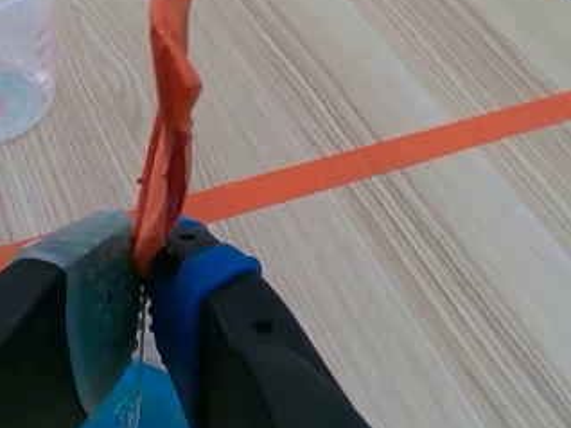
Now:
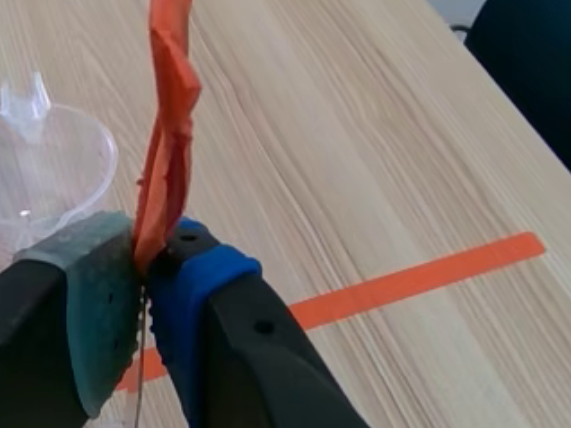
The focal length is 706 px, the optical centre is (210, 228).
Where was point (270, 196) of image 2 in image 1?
[257, 55]
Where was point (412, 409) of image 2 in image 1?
[453, 281]
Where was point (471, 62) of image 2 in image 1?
out of view
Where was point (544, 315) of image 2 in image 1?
out of view
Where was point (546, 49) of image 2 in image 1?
out of view
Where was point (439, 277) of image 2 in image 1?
[470, 137]
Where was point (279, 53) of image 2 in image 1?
out of view
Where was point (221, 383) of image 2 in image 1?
on the gripper
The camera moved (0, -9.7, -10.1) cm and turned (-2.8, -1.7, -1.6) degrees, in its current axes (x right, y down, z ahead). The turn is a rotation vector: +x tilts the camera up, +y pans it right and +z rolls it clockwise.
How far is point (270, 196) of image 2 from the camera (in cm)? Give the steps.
Match in image 1: (257, 55)
Lens distortion: small
Corrected for the turn = (257, 55) rotated by (2.8, 1.7, 1.6) degrees = (284, 19)
Disparity in y = 19 - 196 = -177 px
Pixels from centre = 19 - 228 = -209 px
Depth = (focal length * move down - pixels from centre * move ahead) / disparity = (706 * (-9.7) - (-209) * (-10.1)) / (-177) = (-6848.2 - 2110.9) / (-177) = -8959.1 / (-177) = 50.6 cm
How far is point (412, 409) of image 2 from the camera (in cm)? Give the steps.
Match in image 1: (453, 281)
Lens distortion: small
Corrected for the turn = (453, 281) rotated by (2.8, 1.7, 1.6) degrees = (475, 254)
Disparity in y = 254 - 409 = -155 px
Pixels from centre = 254 - 228 = 26 px
Depth = (focal length * move down - pixels from centre * move ahead) / disparity = (706 * (-9.7) - 26 * (-10.1)) / (-155) = (-6848.2 - (-262.6)) / (-155) = -6585.6 / (-155) = 42.5 cm
